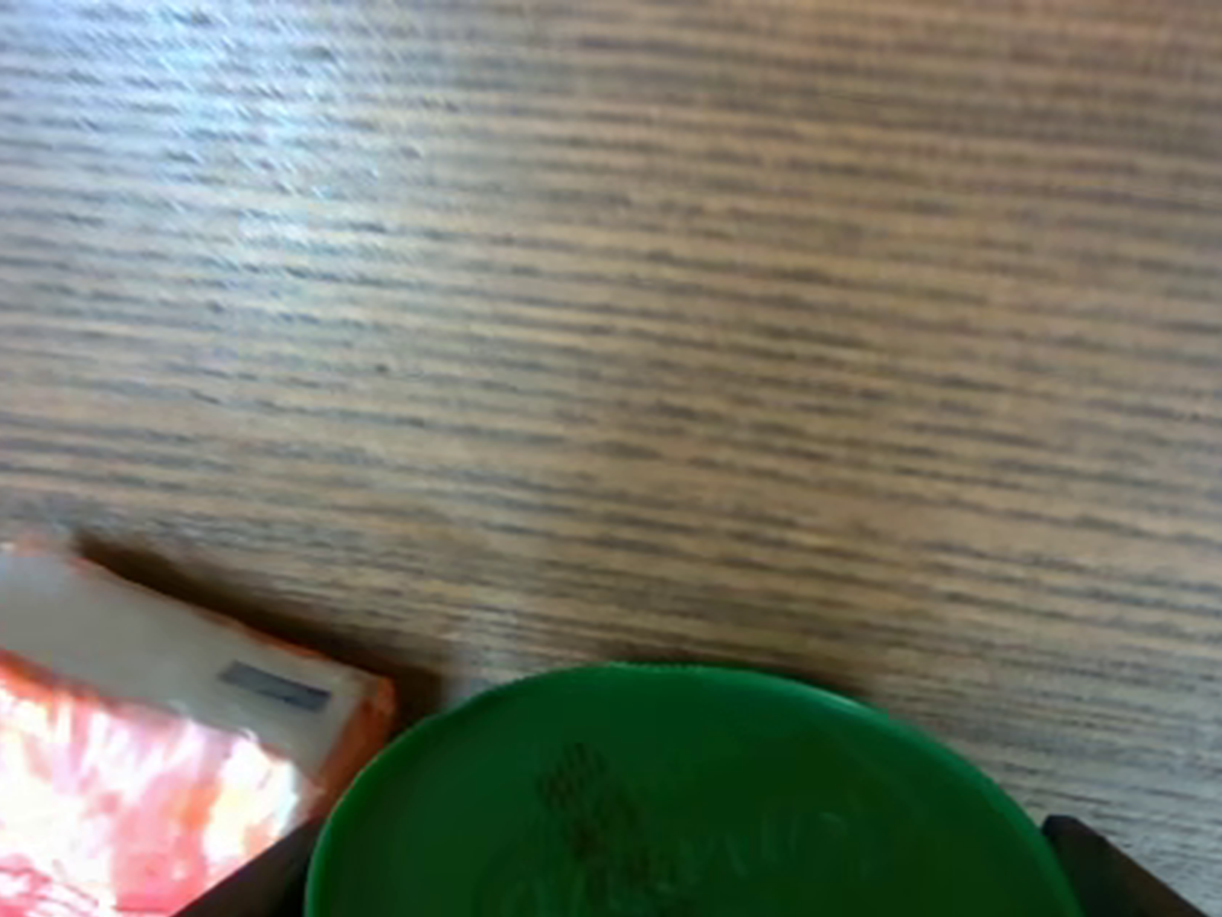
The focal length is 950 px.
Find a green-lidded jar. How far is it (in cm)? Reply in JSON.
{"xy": [660, 854], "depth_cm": 7.5}
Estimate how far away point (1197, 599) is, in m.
0.108
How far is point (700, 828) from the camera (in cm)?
7.7
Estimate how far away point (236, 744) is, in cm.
9.6
